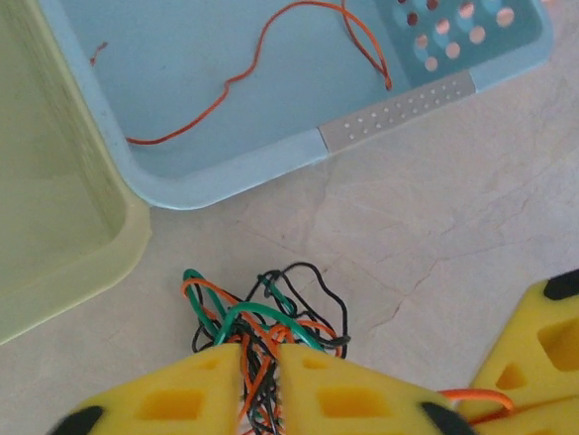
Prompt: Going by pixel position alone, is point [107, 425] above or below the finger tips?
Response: Below.

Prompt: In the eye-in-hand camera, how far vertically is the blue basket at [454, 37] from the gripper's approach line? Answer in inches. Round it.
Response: Up: 3 inches.

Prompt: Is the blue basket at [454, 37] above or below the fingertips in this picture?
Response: Above.

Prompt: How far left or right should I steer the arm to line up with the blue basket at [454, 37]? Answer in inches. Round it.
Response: Right: 4 inches.

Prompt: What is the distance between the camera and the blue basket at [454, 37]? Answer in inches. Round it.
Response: 9 inches.

